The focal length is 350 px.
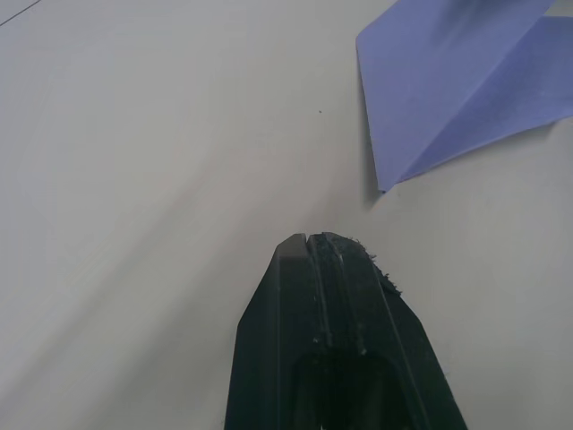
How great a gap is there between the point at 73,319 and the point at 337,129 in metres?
0.14

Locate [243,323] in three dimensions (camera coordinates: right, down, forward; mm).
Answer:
(-8, 22, 69)

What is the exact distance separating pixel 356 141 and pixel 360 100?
0.084 ft

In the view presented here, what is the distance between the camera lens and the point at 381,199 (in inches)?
5.77

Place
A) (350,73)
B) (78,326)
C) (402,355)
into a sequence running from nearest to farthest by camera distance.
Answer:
(402,355) → (78,326) → (350,73)

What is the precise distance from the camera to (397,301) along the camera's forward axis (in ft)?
0.22

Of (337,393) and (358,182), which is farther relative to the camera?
(358,182)

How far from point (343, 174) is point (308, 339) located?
0.348 feet

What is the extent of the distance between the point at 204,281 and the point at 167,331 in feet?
0.07

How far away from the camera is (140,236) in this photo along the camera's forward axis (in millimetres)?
145

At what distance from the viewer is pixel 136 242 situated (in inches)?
5.66

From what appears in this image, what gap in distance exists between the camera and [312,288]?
0.214 ft

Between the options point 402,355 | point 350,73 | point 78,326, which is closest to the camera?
point 402,355

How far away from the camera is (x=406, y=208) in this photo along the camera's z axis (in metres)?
0.14

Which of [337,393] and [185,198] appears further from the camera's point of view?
[185,198]

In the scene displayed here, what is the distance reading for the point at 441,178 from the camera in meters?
0.15

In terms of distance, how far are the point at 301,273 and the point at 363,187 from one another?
0.09 metres

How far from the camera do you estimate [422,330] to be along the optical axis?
62 millimetres

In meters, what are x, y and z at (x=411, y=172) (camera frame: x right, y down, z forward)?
(0.051, -0.017, 0.145)

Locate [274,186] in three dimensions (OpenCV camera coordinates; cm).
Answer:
(-0.5, -1.2, 15.4)

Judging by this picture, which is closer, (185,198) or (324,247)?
(324,247)

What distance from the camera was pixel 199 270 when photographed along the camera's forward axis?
13.7 cm
